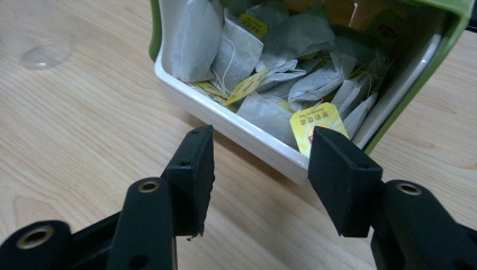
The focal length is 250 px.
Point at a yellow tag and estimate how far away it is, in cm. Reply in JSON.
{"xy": [320, 115], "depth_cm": 14.4}
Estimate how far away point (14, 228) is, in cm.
15.2
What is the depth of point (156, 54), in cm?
16.2
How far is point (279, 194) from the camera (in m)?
0.176
